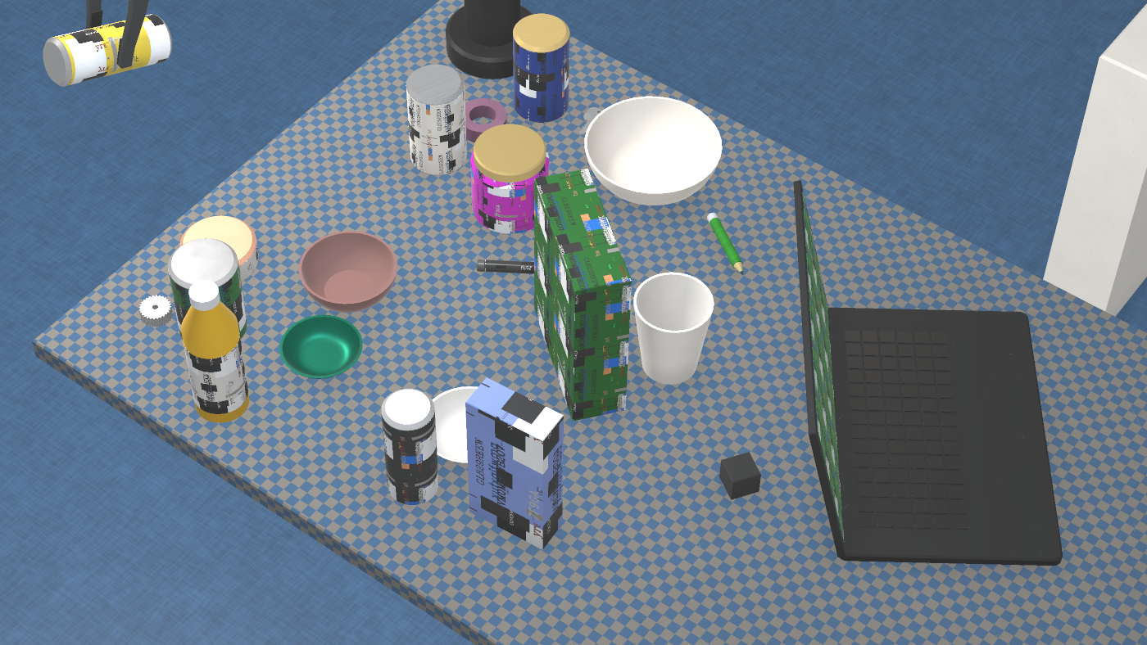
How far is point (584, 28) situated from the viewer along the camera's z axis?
13.867 feet

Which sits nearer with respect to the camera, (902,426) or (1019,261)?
(902,426)

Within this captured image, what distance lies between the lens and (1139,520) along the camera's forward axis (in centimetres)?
234.8

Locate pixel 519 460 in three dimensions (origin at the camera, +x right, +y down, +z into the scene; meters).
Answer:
(-0.053, 0.135, 2.224)

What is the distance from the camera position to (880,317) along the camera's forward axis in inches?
98.77

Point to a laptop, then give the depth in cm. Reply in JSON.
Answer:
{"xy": [925, 429], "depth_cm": 240.6}

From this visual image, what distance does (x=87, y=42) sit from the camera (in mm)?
2422

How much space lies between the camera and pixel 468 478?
2.37 metres

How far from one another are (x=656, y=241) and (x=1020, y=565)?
0.57m

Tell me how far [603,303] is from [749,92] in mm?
1895

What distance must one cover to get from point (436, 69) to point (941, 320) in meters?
0.64

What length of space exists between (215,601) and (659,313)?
1.20 metres

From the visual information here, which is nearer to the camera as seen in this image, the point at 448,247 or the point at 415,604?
the point at 415,604

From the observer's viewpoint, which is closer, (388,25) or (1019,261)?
(1019,261)

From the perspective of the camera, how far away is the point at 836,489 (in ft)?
7.53

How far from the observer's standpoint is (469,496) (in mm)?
2322

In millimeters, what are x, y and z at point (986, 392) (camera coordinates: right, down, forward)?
(442, 75, 2441)

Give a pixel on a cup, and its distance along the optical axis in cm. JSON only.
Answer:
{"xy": [672, 325], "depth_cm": 247.5}

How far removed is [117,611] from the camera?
3.38 m
